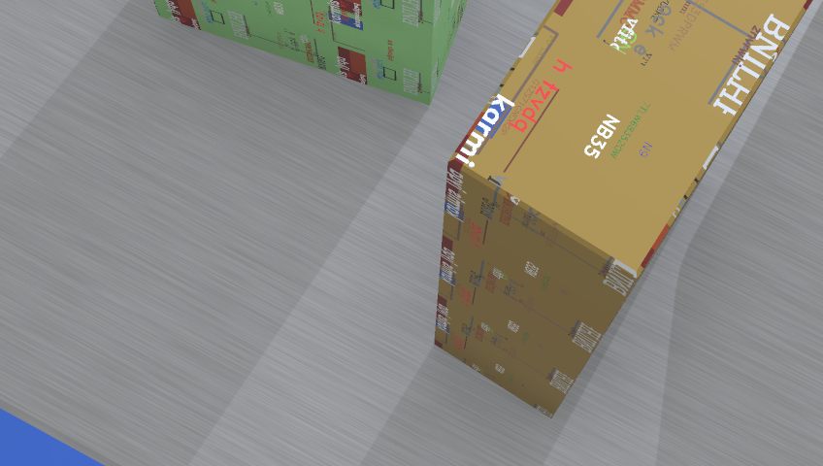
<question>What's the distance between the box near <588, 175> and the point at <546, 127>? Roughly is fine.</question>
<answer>1 centimeter</answer>
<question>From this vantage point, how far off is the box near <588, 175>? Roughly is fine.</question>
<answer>28 centimeters</answer>
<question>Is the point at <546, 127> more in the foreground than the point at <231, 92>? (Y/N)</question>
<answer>Y</answer>
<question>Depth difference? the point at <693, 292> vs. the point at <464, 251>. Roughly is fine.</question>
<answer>12 centimeters</answer>
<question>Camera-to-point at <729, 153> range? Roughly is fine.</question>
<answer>46 centimeters</answer>
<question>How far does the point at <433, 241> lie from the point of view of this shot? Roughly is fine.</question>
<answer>46 centimeters</answer>
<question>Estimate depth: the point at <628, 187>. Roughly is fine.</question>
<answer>28 centimeters</answer>
